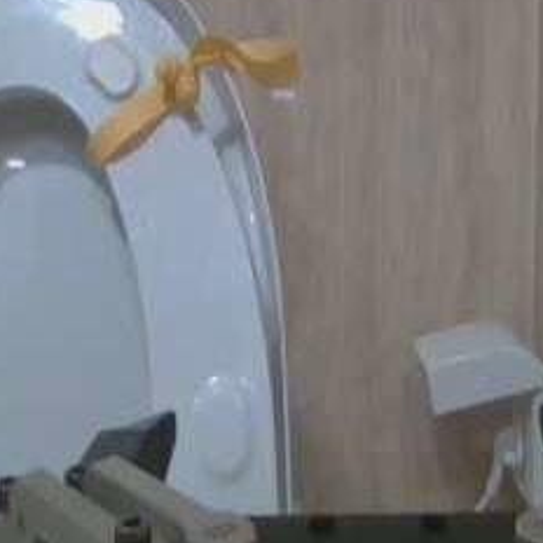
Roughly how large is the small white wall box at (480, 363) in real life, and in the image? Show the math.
Real span: about 10.7 cm
Endpoints: (426, 376), (531, 351)
Span in the image = sqrt((531 - 426)^2 + (376 - 351)^2) = 108 px
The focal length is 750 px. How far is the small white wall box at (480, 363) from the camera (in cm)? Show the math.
Distance from the camera = focal length * real span / span in the image = 750 * 10.7 / 108 = 74.3 cm
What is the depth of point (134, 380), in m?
0.539
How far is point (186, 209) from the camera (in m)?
0.509
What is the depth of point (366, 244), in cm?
84.0
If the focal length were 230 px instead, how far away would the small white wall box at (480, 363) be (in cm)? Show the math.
Distance from the camera = focal length * real span / span in the image = 230 * 10.7 / 108 = 22.8 cm
